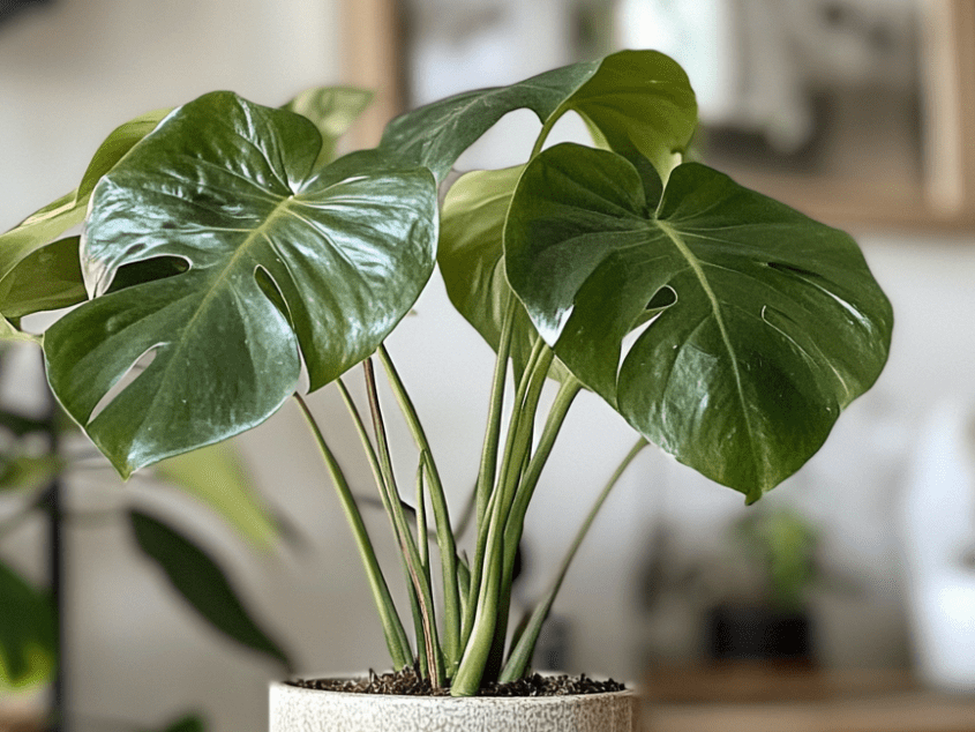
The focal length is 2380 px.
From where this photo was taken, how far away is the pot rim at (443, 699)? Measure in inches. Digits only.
39
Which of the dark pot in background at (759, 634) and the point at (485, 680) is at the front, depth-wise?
point at (485, 680)
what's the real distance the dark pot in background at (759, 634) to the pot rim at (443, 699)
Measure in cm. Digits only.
130
